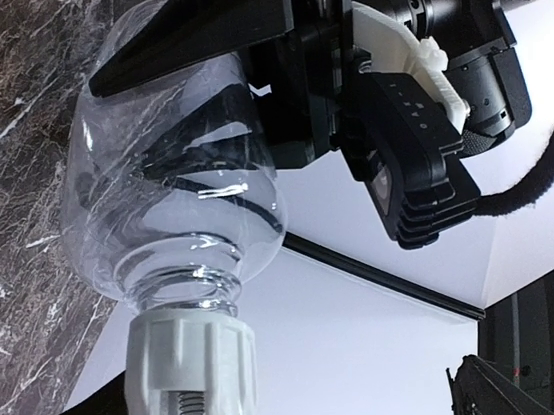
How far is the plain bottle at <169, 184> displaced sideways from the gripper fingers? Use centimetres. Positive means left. 3.8
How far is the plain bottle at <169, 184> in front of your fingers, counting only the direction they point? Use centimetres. 1.7
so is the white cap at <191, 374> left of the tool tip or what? yes
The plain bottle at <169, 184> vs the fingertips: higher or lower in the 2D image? higher
